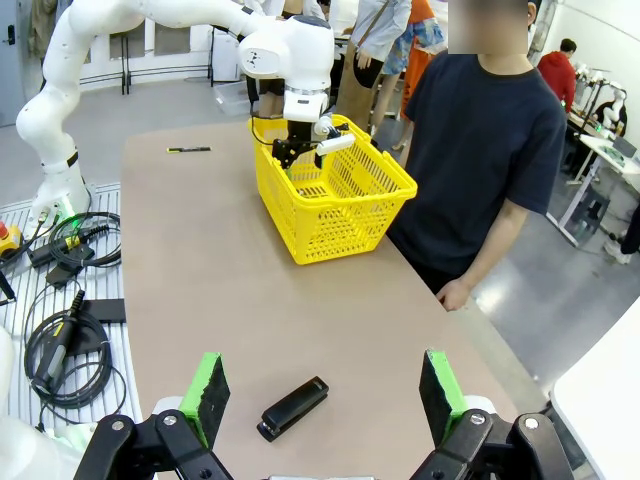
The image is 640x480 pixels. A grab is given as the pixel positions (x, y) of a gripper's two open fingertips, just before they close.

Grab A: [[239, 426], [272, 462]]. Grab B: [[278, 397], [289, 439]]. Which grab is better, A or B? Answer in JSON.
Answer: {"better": "B", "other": "misses"}

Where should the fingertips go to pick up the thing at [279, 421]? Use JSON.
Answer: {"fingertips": [[281, 395], [307, 426]]}

